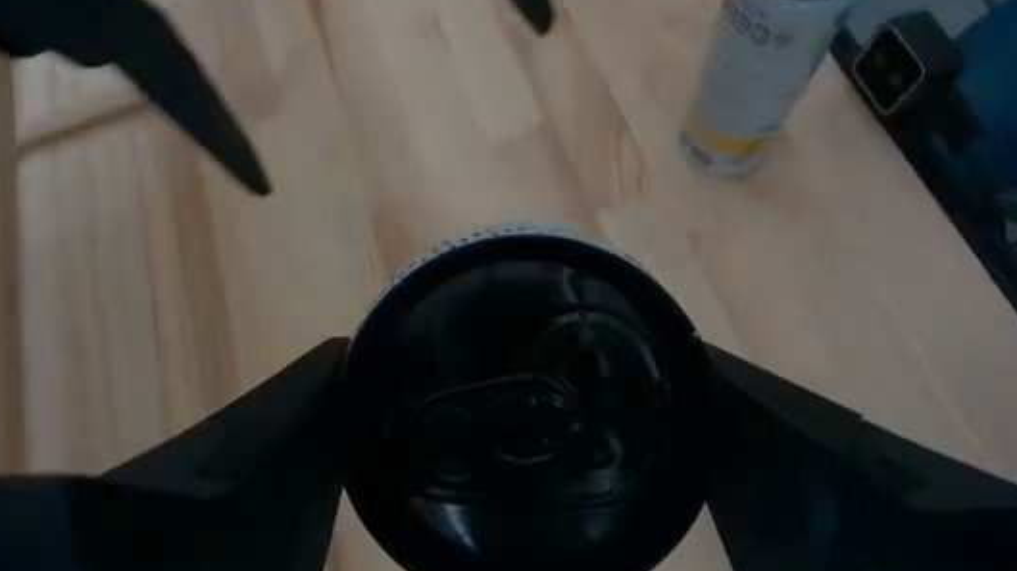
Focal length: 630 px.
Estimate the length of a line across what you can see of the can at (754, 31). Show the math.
Physical size ~ 5.2 cm
Edge pixels: (720, 14), (818, 63)
Size in pixels = sqrt((818 - 720)**2 + (63 - 14)**2) = 110 px
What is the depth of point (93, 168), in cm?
47.6
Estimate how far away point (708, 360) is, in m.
0.095
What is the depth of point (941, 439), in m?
0.339
